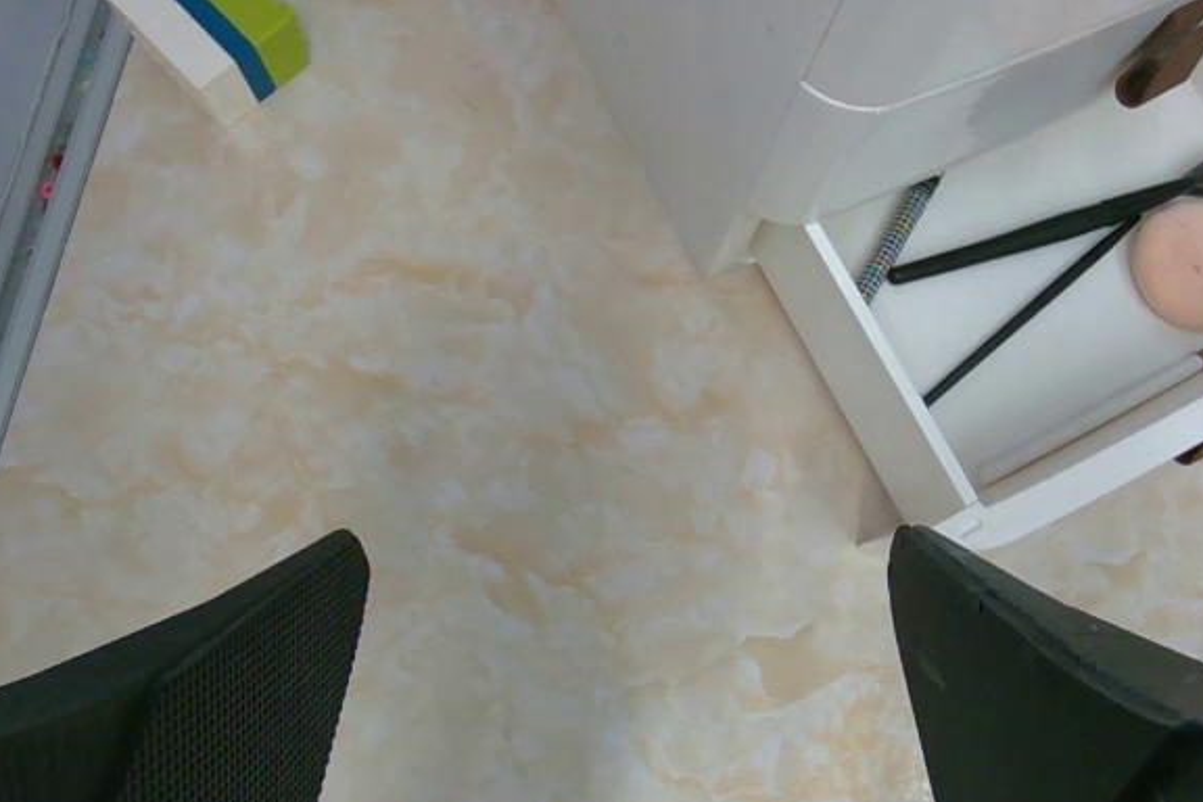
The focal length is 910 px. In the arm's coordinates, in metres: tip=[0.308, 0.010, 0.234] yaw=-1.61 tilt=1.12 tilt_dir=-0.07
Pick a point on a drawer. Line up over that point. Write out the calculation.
Drawer: pixel (1082, 406)
Spot straight below the gripper: (582, 616)
Offset right in the image ≈ 0.212 m
Offset up in the image ≈ 0.089 m
Image right, in the arm's axes = (cos(yaw), sin(yaw)) = (cos(-1.61), sin(-1.61)) = (-0.039, -0.999)
Image up, in the arm's axes = (-sin(yaw), cos(yaw)) = (0.999, -0.039)
Move = offset right × image right + offset up × image up = 0.212 × (-0.039, -0.999) + 0.089 × (0.999, -0.039) = (0.081, -0.215) m
New position = tip + move = (0.308, 0.010) + (0.081, -0.215) = (0.389, -0.205) m
Length of the move = √(0.081² + (-0.215)²) = 0.230 m
Already lined up (within 0.02 m)? 0.230 ≥ 0.02, so no
